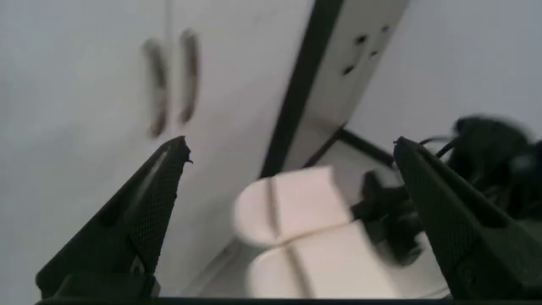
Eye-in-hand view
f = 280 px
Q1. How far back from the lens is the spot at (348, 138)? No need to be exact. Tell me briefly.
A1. Close to 1507mm.

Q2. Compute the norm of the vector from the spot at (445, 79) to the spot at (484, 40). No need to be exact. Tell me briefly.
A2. About 186mm, straight-line.

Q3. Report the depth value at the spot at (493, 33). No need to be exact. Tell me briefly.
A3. 1007mm or so.

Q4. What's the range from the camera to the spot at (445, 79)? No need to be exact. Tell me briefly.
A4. Maybe 1169mm.

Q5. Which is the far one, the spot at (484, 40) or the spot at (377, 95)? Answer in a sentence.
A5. I'd go with the spot at (377, 95).

